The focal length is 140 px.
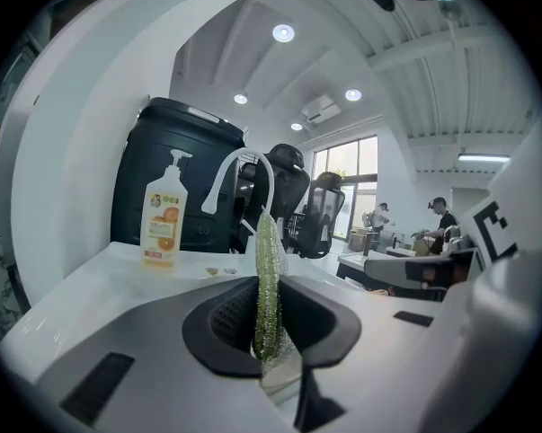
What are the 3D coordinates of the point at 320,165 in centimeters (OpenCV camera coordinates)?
(247.5, -253.2, 631.2)

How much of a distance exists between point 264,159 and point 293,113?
6.42m

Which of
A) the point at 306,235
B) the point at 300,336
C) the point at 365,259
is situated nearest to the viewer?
the point at 300,336

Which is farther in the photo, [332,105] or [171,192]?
[332,105]

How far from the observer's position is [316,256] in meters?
1.30

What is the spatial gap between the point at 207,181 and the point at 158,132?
277mm

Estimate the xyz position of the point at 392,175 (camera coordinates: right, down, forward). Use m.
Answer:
(3.858, -1.273, 3.369)

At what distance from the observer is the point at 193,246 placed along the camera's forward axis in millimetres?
520

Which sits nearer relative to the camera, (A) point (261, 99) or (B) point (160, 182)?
(B) point (160, 182)

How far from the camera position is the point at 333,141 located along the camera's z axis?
543.0 centimetres

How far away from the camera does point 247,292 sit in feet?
0.28

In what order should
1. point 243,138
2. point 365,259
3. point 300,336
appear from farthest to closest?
point 365,259, point 243,138, point 300,336

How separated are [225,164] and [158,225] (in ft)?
0.66

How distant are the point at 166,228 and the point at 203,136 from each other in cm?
41.8

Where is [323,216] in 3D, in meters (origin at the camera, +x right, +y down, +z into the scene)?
(0.523, -0.003, 1.312)

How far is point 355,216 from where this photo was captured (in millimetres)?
4776

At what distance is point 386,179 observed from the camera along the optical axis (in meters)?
3.56

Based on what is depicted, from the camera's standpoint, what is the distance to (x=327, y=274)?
45.0 cm

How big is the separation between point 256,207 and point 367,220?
4362 mm

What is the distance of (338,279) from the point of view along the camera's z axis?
1.335ft

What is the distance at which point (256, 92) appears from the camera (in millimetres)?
4079

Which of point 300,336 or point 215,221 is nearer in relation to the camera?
point 300,336

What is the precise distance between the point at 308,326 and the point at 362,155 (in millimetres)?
6346
